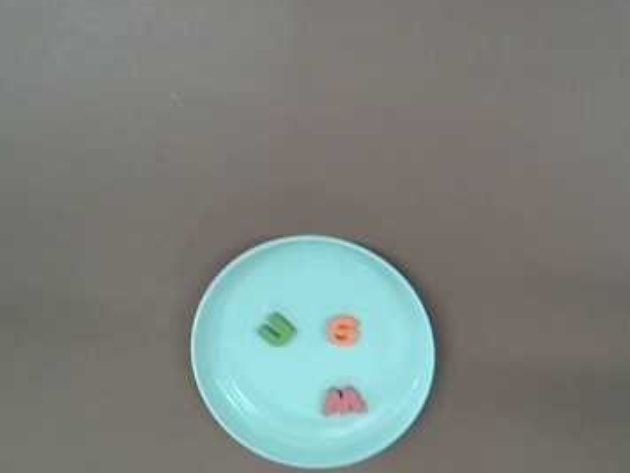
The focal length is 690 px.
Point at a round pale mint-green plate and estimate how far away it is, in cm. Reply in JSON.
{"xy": [261, 388], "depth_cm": 58.4}
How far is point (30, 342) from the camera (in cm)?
59.9
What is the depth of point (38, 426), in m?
0.615
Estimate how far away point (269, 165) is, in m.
0.551
